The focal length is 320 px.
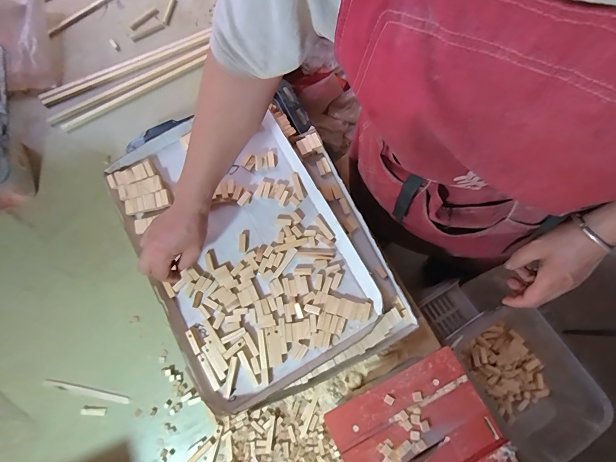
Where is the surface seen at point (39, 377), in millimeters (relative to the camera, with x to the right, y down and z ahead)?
(-473, 258, 557)

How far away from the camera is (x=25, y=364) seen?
0.559 metres

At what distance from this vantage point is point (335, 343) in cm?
51.8

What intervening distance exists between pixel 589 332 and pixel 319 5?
1446 mm

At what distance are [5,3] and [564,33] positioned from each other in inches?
42.28

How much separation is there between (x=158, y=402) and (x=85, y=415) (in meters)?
0.119

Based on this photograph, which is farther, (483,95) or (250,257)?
(250,257)

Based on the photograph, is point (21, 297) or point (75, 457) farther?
point (21, 297)

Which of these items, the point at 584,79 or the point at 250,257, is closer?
the point at 584,79

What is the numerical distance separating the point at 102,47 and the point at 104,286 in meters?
0.542

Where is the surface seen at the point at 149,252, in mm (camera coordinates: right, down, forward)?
(-222, 30, 441)

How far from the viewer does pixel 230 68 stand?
358 mm

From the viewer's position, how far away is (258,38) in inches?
12.45

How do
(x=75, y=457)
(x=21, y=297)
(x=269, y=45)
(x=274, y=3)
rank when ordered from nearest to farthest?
(x=274, y=3) → (x=269, y=45) → (x=75, y=457) → (x=21, y=297)

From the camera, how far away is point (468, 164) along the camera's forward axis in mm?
271

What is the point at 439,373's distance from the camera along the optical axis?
16.96 inches

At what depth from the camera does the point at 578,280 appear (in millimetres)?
408

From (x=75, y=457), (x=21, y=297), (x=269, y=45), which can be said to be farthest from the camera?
(x=21, y=297)

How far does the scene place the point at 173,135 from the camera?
561 millimetres

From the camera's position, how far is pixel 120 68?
706 mm

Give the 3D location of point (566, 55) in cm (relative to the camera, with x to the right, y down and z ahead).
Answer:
(15.0, -10.2, 18.4)

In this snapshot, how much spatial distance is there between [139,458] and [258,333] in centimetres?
28.4

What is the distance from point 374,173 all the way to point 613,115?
1.055 ft
